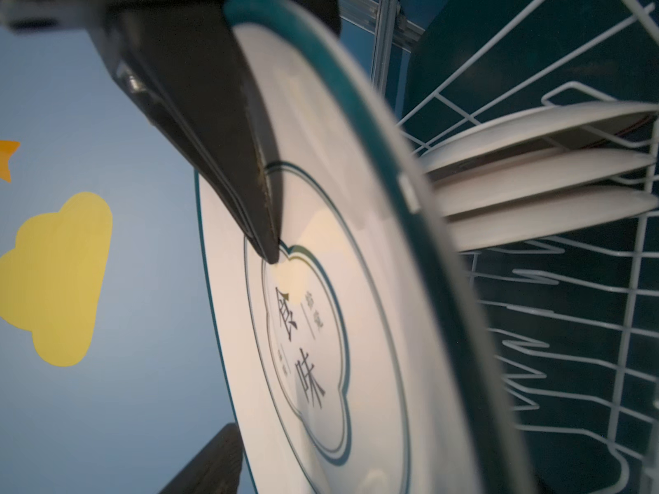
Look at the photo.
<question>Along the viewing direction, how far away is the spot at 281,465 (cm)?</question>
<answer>14.7 centimeters</answer>
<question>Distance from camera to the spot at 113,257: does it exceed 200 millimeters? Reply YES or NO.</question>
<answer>YES</answer>
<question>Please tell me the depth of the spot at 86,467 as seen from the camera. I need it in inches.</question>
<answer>17.1 inches</answer>
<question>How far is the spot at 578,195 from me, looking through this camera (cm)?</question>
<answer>12.5 centimeters</answer>
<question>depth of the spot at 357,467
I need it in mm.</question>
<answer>87 millimeters</answer>
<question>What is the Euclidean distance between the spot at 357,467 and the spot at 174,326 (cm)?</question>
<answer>48.5 centimeters</answer>
